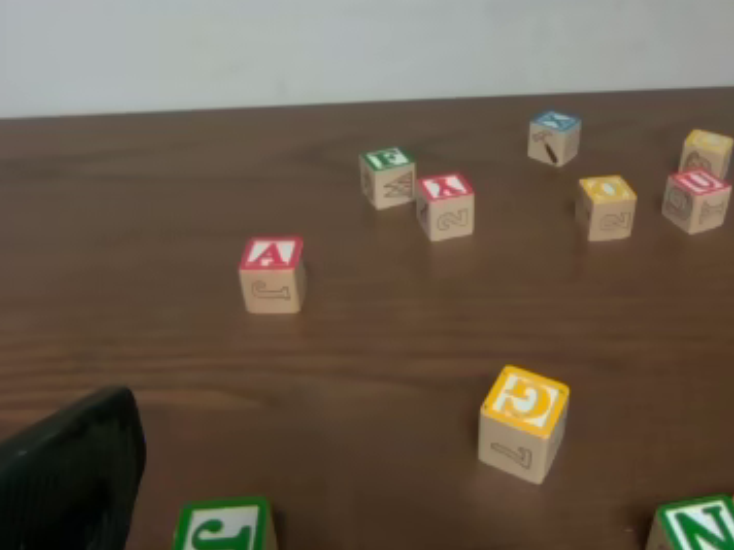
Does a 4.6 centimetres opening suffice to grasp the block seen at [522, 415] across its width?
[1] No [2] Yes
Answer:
2
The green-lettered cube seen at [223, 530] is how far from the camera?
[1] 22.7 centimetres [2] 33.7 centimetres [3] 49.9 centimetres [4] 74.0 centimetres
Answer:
1
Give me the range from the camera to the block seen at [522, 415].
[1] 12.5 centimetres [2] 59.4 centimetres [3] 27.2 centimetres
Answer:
3
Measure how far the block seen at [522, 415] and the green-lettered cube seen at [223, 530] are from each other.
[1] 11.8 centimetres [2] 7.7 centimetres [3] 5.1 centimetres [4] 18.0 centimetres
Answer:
1
